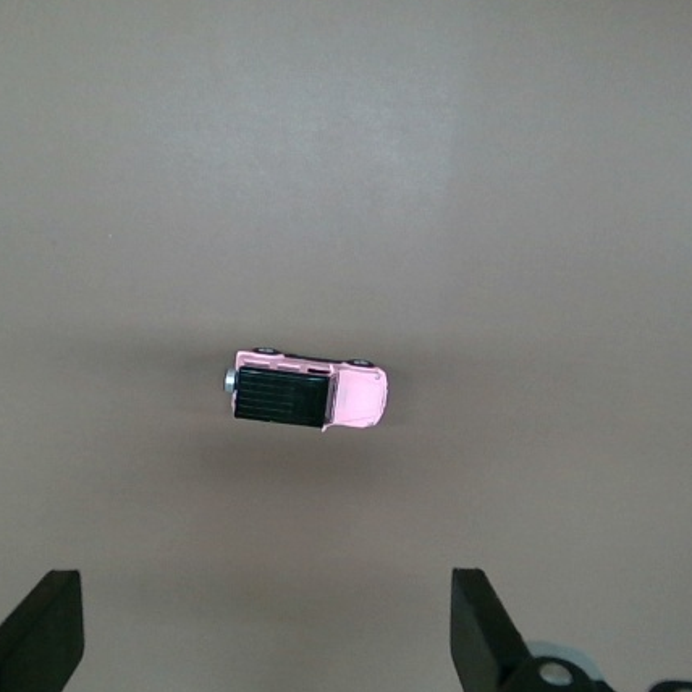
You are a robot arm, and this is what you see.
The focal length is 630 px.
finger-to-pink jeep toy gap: 32 cm.
